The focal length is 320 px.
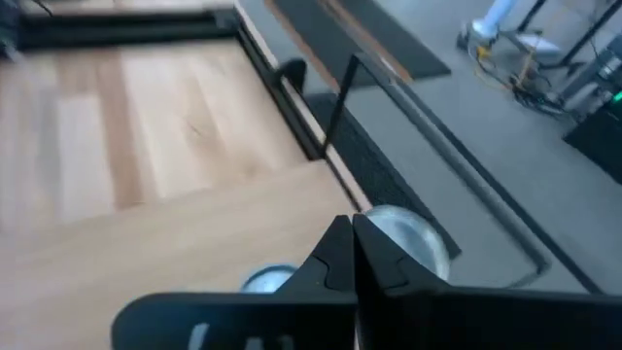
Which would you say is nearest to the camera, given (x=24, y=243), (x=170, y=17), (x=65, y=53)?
(x=24, y=243)

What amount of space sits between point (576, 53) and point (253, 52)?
3172mm

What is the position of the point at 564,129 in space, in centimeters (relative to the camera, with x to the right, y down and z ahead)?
(186.4, -35.3, 235.8)

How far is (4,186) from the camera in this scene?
0.320 meters

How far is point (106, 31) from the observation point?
48.2cm

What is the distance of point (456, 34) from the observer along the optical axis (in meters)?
2.964

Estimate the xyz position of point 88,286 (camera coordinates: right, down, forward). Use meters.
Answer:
(-0.172, 0.083, 0.236)

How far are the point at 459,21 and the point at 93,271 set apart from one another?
3.680 metres

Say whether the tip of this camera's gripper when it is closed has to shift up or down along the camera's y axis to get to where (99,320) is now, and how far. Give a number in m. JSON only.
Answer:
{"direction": "down", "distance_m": 0.084}

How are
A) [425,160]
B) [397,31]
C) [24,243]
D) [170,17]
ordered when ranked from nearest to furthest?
[24,243] < [170,17] < [425,160] < [397,31]

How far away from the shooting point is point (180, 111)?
1.423 ft

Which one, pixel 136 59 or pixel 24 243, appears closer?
pixel 24 243

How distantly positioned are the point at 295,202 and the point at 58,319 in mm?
204

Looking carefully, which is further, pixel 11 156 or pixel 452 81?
pixel 452 81

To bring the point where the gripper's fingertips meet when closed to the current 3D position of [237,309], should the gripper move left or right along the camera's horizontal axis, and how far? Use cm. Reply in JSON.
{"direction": "left", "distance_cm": 1.9}

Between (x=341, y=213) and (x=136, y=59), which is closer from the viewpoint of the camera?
(x=341, y=213)

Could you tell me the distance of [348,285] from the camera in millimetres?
62

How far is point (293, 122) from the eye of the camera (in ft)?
1.482

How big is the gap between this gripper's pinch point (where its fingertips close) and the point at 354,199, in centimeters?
25.8

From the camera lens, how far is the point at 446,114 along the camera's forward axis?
2155 mm

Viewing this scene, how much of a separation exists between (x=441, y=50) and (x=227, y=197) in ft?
9.497

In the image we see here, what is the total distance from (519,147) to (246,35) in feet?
7.052

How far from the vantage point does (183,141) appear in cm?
40.3

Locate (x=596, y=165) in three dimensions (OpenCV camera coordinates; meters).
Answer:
(1.917, -0.075, 2.148)

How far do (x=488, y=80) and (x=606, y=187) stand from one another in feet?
3.680

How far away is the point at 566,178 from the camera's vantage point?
1.997 meters

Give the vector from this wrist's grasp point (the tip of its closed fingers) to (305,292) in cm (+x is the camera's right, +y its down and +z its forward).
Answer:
(-1.2, 0.3, -5.1)
